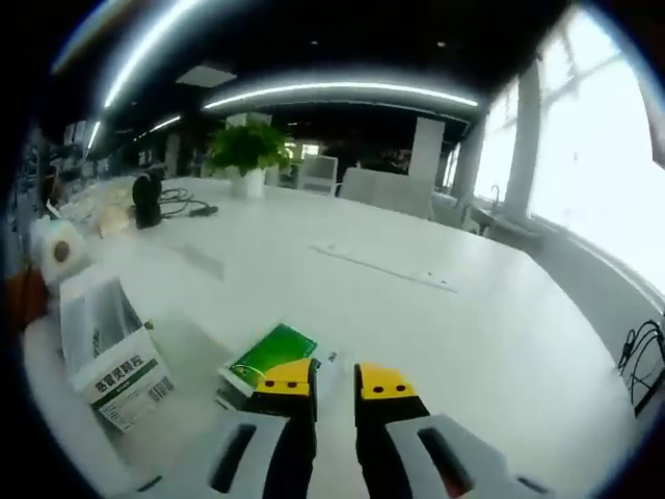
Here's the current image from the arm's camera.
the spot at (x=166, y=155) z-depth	131.7 in
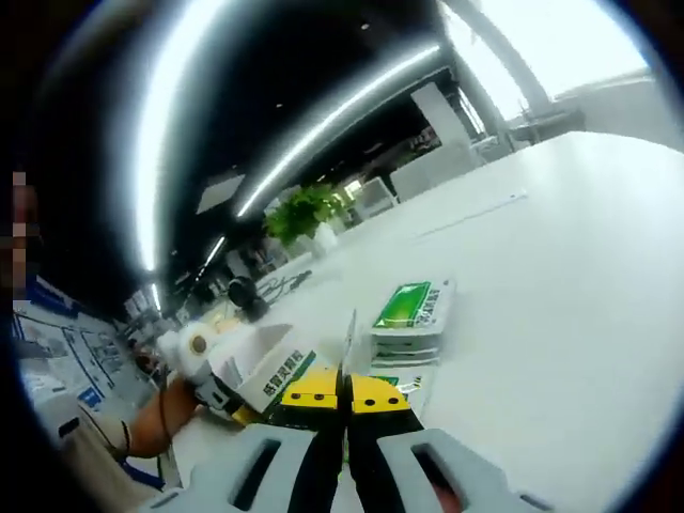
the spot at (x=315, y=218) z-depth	34.3 in
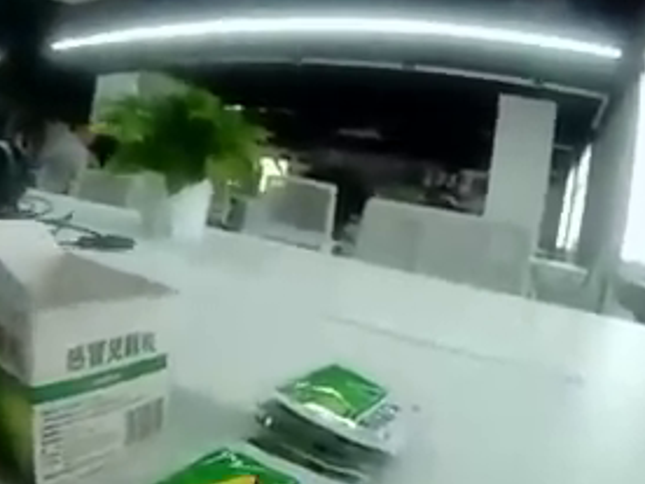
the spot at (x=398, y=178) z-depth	182.2 in
